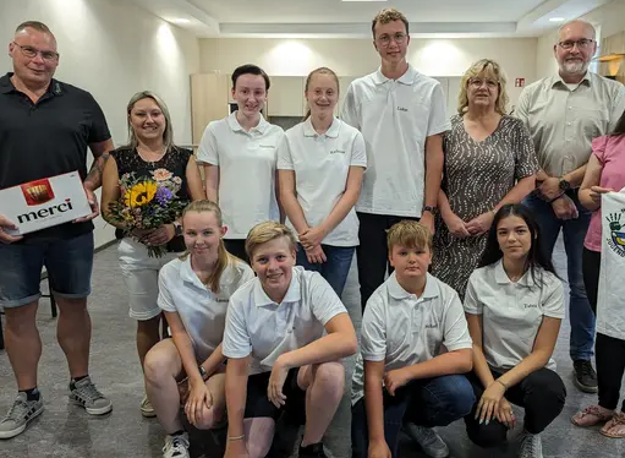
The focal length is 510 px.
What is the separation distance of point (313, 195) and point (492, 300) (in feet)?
2.76

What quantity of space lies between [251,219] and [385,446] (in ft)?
3.52

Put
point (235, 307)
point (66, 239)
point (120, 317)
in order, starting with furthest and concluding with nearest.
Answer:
1. point (120, 317)
2. point (66, 239)
3. point (235, 307)

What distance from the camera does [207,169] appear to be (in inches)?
94.1

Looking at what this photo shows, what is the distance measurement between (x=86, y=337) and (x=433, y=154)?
5.82 feet

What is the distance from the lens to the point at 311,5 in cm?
715

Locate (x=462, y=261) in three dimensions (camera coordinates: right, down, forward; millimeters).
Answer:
(679, 145, 2280)

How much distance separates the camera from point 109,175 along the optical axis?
2190mm

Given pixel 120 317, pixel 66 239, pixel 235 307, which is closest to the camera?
pixel 235 307

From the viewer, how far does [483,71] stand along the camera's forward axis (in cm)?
215

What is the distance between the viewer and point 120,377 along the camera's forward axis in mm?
2688

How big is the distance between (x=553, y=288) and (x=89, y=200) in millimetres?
1931

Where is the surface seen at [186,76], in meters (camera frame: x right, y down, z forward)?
(-2.13, -2.59, 8.67)

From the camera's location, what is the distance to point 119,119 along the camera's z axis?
610cm

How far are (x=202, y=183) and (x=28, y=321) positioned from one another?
931mm

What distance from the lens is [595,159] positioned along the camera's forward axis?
2098mm

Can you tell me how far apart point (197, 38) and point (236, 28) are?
3.13ft

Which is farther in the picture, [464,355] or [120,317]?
[120,317]

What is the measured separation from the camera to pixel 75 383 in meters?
2.41

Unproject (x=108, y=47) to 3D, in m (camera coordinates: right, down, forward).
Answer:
(-2.32, -2.07, 5.83)

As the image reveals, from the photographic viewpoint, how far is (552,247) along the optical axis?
2556 millimetres

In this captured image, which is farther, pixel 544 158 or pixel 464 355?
pixel 544 158

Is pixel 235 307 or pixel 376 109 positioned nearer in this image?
pixel 235 307
